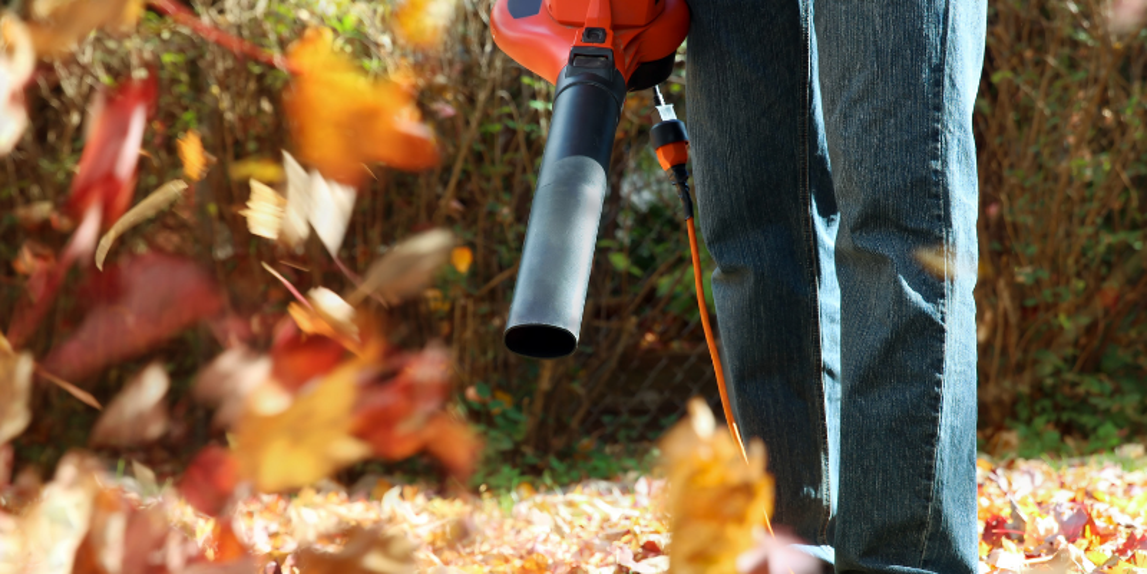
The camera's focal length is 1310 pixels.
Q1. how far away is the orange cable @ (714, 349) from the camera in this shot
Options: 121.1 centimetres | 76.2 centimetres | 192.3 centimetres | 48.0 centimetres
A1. 192.3 centimetres

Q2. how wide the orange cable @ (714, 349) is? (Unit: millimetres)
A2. 8 millimetres

